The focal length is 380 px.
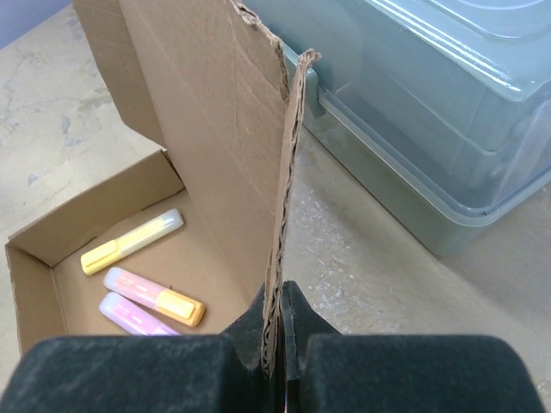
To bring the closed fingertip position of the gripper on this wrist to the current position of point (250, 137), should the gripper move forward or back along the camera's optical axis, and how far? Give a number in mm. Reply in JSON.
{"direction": "back", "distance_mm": 33}

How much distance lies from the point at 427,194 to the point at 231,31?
8.04 inches

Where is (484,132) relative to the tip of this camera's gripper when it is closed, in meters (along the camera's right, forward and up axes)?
(0.118, 0.063, 0.071)

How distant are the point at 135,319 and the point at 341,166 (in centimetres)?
26.4

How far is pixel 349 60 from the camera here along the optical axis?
0.934 feet

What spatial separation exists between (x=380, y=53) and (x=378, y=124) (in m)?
0.056

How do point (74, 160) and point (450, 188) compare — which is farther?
point (74, 160)

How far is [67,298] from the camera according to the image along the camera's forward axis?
1.329ft

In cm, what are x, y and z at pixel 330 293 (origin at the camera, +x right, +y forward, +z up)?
(5.2, 35.2, -8.3)

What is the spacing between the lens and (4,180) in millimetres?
516

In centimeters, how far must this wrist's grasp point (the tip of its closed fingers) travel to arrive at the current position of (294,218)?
25.1

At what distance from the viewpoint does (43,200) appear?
0.484 meters

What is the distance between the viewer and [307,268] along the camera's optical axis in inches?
14.49

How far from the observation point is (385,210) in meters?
0.382

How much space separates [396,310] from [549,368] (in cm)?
12.4

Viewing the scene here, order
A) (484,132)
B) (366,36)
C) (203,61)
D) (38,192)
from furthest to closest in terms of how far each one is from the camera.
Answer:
(38,192) → (366,36) → (484,132) → (203,61)

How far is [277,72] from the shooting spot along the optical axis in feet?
0.266

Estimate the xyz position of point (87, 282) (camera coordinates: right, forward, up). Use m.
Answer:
(-0.204, 0.409, -0.083)

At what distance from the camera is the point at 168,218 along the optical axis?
412mm

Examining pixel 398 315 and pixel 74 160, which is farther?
pixel 74 160

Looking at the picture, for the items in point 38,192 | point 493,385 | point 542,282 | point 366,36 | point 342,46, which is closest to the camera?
point 493,385

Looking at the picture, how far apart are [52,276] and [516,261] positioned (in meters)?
0.478

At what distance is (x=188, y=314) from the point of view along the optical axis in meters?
0.348

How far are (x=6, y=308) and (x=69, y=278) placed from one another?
78 mm

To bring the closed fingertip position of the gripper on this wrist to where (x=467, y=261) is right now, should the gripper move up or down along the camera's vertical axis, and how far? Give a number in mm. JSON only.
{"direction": "down", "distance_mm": 23}

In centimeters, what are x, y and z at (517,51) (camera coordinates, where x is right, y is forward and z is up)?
(11.9, 17.9, 7.6)

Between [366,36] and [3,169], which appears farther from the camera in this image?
[3,169]
